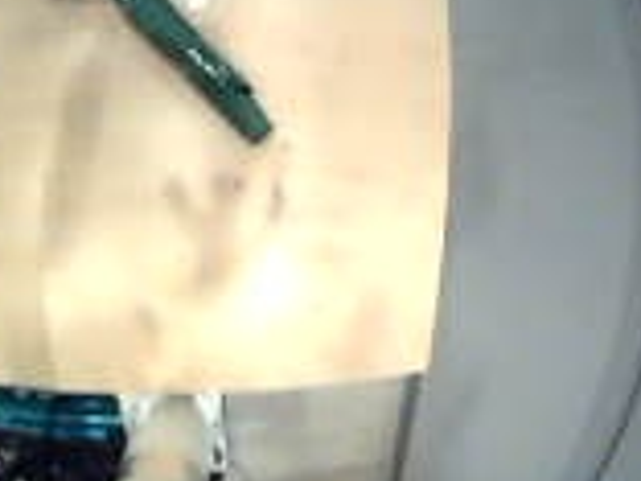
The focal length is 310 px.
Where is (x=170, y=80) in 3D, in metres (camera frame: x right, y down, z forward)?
(-0.162, -0.176, 0.297)

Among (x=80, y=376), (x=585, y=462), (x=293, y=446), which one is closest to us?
(x=80, y=376)

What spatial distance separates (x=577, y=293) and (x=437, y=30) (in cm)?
63.2

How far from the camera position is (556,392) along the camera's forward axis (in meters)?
0.587

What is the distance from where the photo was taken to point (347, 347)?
372 millimetres

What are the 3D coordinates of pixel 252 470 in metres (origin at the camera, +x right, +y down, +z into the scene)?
(-0.283, 0.912, 1.019)

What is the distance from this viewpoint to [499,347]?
2.549ft

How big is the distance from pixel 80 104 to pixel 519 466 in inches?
47.00

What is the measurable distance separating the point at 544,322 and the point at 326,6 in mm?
812

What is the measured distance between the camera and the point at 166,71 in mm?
295

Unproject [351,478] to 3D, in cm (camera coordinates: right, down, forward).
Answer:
(13.2, 107.8, 115.1)

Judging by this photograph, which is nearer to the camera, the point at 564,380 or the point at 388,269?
the point at 388,269

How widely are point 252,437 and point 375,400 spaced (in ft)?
1.676

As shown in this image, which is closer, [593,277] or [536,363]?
[593,277]

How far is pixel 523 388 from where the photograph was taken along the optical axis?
2.215 ft

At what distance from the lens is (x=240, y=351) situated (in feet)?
1.108

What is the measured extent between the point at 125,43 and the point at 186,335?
33.8 centimetres

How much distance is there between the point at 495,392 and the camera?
2.500 ft

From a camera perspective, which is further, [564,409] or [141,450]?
[564,409]

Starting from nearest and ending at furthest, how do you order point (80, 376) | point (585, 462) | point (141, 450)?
point (141, 450)
point (80, 376)
point (585, 462)

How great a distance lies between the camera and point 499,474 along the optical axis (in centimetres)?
67.9

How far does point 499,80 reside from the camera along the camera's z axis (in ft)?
2.387

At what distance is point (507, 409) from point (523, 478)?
0.722 ft
